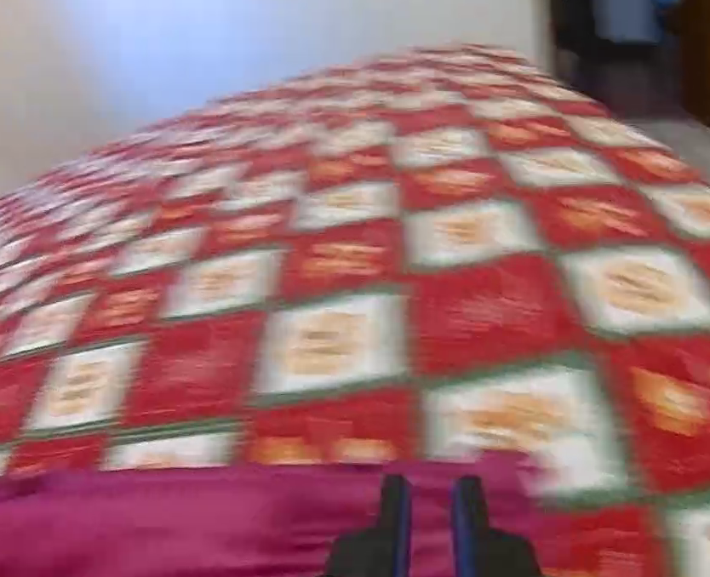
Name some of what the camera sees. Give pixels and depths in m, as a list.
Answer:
- jacket (137,562): 0.178 m

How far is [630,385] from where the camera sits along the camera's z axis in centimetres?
23.0

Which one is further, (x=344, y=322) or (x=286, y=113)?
(x=286, y=113)

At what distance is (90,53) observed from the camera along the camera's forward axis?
1.792m

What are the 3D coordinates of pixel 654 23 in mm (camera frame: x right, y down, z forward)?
(2150, -2114, 3137)

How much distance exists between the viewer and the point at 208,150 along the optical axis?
81.7 cm

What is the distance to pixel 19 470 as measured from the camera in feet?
0.976

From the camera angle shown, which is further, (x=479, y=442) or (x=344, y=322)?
(x=344, y=322)

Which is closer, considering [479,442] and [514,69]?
[479,442]

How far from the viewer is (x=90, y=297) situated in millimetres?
470

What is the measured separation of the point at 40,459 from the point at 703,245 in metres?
0.487

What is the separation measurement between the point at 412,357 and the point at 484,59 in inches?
33.65

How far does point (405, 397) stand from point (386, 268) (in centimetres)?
12.7

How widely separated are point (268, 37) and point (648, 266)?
6.287ft

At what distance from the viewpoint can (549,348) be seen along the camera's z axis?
0.268m

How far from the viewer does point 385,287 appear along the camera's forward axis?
0.354 m

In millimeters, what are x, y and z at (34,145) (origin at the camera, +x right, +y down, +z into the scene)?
(-1427, -672, 1949)

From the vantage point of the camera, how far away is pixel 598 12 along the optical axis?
3.130m
